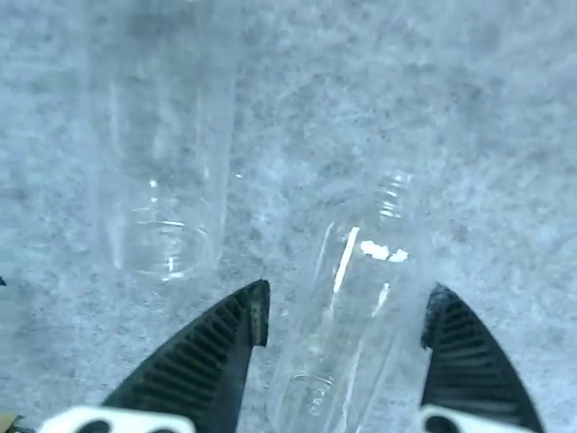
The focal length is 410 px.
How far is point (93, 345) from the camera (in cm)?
18.7
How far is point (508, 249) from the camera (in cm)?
16.1
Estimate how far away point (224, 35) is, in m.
0.13
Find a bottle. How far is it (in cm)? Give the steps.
Position in the image: (160, 71)
Endpoints: (95, 140), (230, 140)
Size in the image = 230 - 95 = 135 px
Actual size ≈ 4.8 cm
Distance = focal length · actual size / size in the image = 410 · 4.8 / 135 = 14.6 cm
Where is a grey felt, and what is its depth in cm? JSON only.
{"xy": [457, 87], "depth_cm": 13.5}
